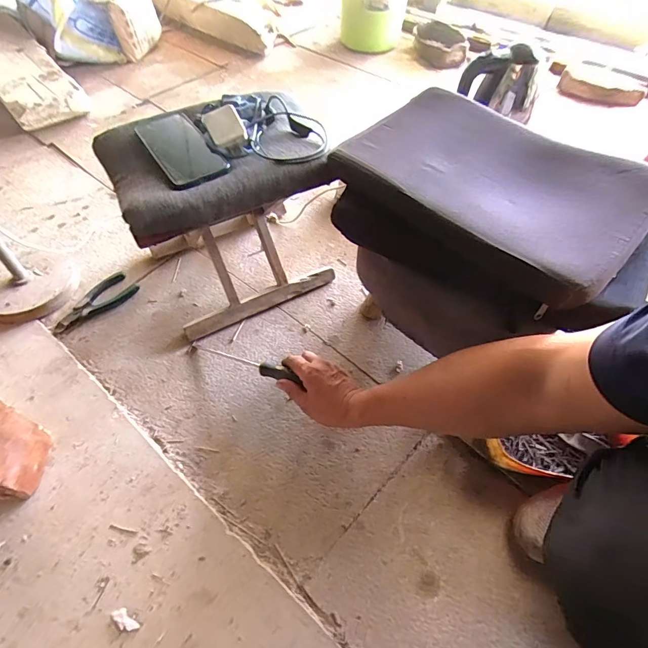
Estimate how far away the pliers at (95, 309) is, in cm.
71.7
